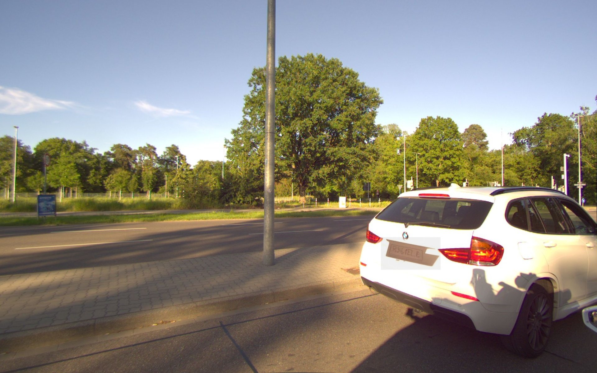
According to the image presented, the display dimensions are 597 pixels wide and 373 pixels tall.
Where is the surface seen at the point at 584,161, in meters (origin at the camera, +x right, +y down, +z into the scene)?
(48.58, -4.57, 52.52)

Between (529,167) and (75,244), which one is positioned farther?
(529,167)

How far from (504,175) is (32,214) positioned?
82.6m

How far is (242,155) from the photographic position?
90.2 ft

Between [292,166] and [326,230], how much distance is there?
3440cm

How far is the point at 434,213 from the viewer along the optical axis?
280cm

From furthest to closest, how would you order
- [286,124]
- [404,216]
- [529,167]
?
1. [529,167]
2. [286,124]
3. [404,216]

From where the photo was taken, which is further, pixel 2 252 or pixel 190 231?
pixel 190 231

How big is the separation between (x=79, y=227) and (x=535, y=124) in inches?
3772

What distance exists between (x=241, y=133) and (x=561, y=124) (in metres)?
69.3

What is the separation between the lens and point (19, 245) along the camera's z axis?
744 centimetres

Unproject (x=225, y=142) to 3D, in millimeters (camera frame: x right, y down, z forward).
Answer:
(-10808, -6422, 44165)

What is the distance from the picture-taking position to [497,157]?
238 ft

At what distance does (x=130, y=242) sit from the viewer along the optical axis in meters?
7.91

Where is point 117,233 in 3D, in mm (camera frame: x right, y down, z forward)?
(-5664, 1331, 9458)

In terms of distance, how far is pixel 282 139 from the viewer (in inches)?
1418

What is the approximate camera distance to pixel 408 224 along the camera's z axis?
2.83 m

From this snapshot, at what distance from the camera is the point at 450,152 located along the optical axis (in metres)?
78.7

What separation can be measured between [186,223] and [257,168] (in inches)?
654

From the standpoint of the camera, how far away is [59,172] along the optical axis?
3634 centimetres

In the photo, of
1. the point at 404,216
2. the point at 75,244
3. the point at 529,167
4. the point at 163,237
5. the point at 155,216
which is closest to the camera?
the point at 404,216

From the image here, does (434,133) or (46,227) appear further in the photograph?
(434,133)

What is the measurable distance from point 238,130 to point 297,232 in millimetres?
37611
